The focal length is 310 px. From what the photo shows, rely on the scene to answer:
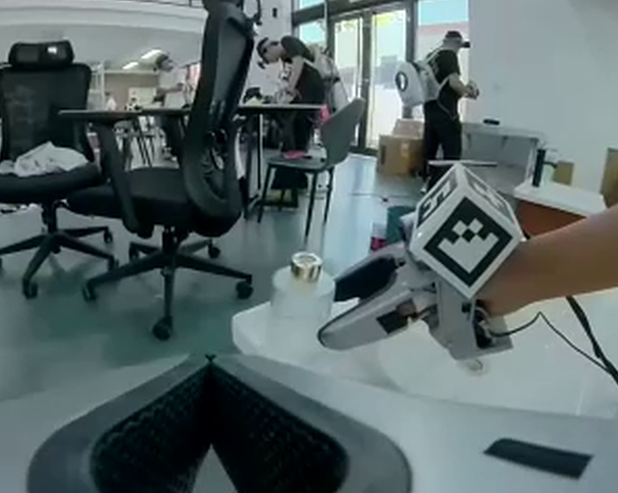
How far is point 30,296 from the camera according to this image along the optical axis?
0.93 metres

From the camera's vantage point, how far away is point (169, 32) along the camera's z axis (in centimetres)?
447.5

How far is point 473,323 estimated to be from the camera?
0.941ft

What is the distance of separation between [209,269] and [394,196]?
2.16 metres

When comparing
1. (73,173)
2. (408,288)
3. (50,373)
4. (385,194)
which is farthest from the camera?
(385,194)

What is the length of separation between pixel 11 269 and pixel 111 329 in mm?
737

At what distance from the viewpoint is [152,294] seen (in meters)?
1.14

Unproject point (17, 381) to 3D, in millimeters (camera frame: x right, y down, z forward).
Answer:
(-772, 428, 615)

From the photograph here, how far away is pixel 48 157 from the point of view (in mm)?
1002

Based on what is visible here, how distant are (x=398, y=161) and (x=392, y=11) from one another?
7.928 ft

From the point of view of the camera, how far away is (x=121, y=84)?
5139 millimetres

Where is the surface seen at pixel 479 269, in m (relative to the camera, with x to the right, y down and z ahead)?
(0.134, 0.020, 0.251)

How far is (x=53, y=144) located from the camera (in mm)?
1107

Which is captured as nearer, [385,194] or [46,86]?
[46,86]

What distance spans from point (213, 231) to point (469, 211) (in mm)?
849

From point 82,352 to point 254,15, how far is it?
3.902 feet

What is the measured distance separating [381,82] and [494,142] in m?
2.20

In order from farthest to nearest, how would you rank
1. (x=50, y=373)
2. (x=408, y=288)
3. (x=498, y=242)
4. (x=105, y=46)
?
(x=105, y=46) > (x=50, y=373) > (x=408, y=288) > (x=498, y=242)

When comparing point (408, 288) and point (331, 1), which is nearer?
point (408, 288)

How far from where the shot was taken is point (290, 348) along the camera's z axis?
0.33m

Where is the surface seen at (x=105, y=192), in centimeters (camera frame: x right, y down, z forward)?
(-62.8, -15.9, 82.7)

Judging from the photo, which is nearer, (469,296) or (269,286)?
(469,296)

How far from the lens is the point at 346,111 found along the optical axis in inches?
63.22
